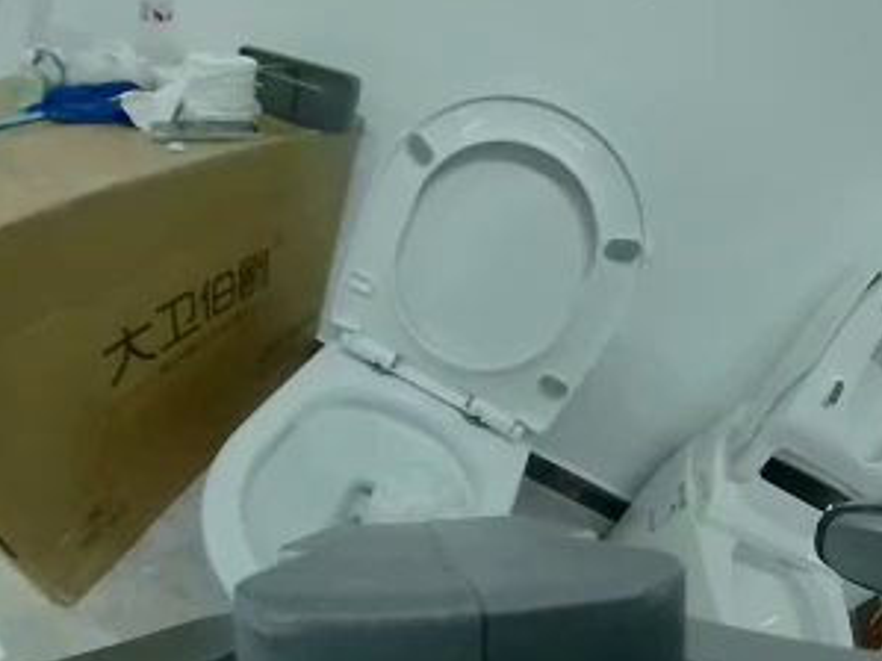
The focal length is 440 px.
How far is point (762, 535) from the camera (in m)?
0.650
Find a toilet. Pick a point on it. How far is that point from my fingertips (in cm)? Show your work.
Where the fingertips would meet: pixel (473, 571), depth ≈ 11.0 cm
Toilet: pixel (491, 261), depth ≈ 56.0 cm
Ahead = object depth − fingertip depth = 56.0 − 11.0 = 45.0 cm
Right of the fingertips ≈ 5.4 cm
Down from the fingertips ≈ -18.9 cm
Total distance = √(ahead² + right² + down²) = √(45.0² + 5.4² + (-18.9)²) = 49.1 cm
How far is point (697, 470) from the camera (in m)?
0.740
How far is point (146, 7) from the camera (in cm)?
65.5
